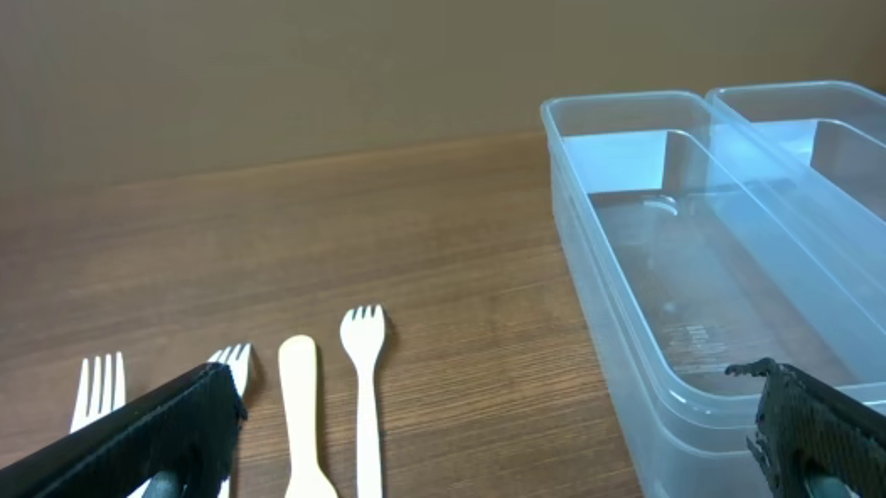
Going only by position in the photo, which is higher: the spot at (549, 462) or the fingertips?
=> the fingertips
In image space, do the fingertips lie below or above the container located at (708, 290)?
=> below
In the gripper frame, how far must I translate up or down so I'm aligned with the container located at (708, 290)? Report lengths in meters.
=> down: 0.155 m
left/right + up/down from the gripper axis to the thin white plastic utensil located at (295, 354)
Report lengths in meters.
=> left: 0.128 m; down: 0.166 m
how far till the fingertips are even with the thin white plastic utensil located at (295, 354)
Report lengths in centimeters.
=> approx. 19.1 cm
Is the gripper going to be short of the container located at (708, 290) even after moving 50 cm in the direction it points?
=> no
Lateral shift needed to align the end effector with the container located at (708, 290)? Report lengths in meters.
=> right: 0.146 m
